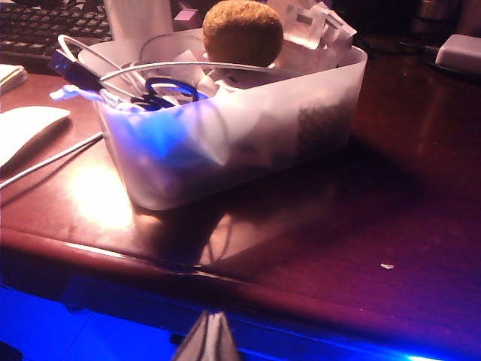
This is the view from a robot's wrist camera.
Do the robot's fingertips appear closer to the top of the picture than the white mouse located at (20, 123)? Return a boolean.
False.
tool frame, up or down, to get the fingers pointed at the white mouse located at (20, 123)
Down.
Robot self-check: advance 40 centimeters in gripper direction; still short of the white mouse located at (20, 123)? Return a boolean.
False
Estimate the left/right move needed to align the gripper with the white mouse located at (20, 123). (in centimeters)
21.5 centimeters to the left.
